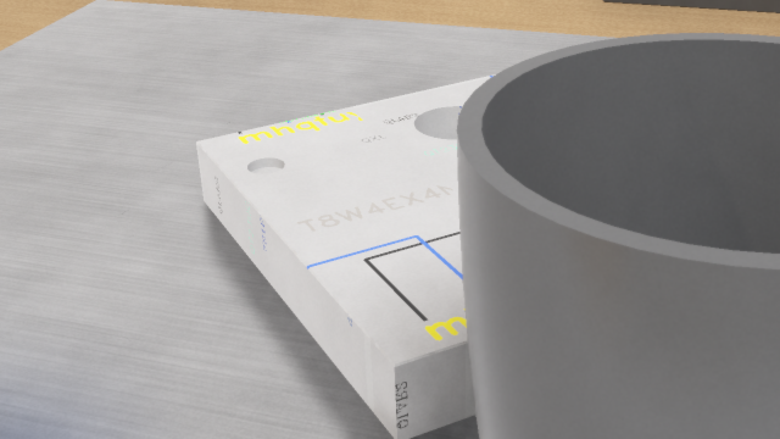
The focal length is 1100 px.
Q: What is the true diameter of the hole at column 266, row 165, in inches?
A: 0.5
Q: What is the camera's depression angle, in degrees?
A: 28
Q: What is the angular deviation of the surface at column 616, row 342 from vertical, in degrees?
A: 2
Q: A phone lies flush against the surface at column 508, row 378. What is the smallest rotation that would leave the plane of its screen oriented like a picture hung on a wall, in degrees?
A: 4
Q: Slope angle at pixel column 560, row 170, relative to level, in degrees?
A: 88
